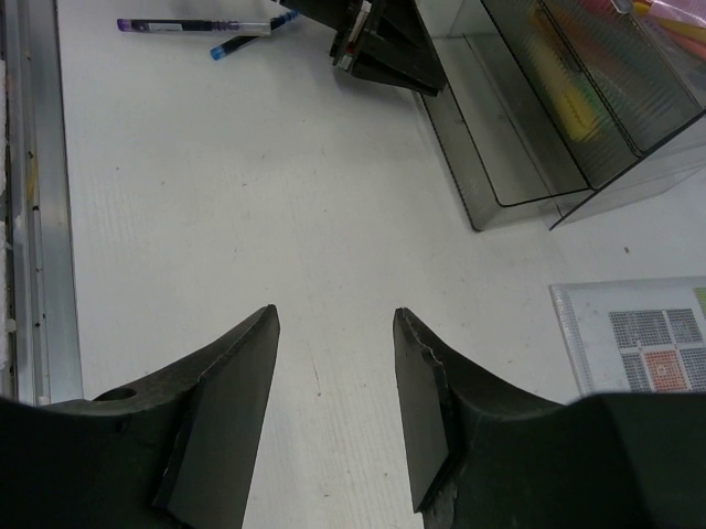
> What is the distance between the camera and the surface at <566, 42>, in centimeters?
~34.8 cm.
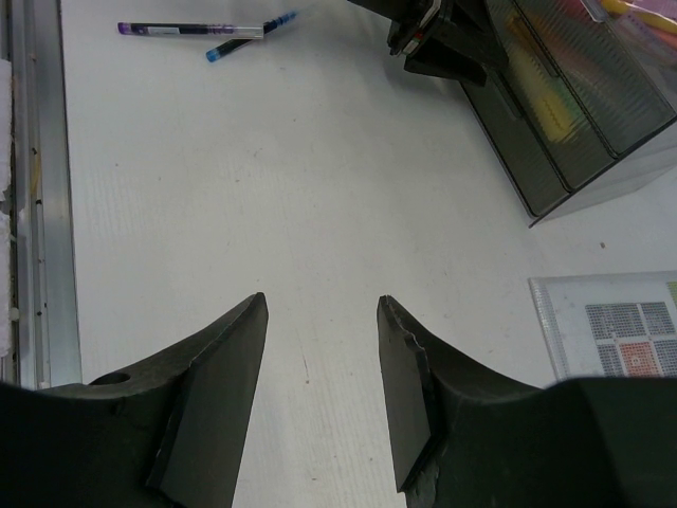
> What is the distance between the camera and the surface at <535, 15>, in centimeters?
~35.3 cm.
